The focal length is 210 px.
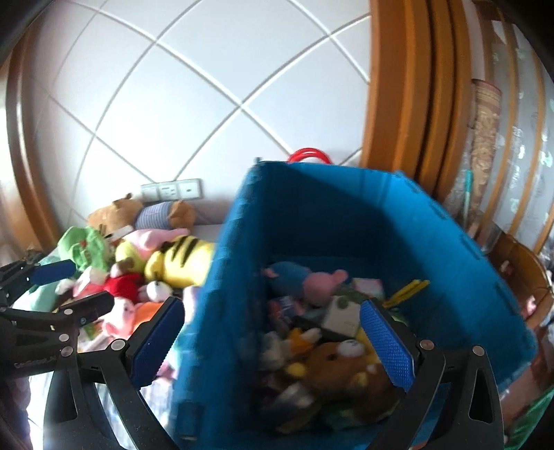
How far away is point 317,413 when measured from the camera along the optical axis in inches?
9.52

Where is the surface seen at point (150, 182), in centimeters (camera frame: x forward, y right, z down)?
(71.2, -47.5, -21.0)

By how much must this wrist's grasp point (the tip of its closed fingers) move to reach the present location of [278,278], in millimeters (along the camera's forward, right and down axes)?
(351, 12, 59)

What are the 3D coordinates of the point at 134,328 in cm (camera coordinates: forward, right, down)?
(35.9, -29.8, 19.9)

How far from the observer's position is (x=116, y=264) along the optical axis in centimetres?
43.2

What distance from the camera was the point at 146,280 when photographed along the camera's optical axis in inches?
19.00

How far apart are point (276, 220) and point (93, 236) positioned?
56.6 cm

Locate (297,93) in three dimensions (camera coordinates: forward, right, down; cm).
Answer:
(59.6, 8.4, -47.8)

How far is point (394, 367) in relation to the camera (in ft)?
0.219

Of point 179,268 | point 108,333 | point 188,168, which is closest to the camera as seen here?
point 108,333

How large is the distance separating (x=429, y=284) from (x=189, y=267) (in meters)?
0.531

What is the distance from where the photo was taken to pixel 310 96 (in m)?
0.604

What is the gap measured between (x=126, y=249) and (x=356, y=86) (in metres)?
0.893

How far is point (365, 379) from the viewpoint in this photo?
0.707ft

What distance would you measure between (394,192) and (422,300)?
0.296 m

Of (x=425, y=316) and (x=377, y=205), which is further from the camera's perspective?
(x=377, y=205)

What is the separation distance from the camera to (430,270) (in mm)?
342

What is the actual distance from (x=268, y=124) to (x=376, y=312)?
27.69 inches

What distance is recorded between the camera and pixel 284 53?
1.656 feet

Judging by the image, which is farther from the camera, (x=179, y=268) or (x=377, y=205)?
(x=377, y=205)

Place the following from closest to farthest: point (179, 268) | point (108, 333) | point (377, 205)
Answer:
point (108, 333)
point (179, 268)
point (377, 205)

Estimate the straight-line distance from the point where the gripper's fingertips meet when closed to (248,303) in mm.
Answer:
183

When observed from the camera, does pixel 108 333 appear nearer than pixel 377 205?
Yes

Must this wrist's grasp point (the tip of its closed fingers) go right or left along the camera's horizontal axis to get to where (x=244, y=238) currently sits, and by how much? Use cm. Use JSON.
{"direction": "left", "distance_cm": 3.9}

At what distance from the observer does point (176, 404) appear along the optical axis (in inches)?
3.71

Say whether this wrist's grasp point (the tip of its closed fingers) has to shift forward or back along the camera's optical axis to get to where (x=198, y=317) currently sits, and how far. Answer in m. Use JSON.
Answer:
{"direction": "forward", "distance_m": 0.023}

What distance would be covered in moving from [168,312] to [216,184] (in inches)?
28.50
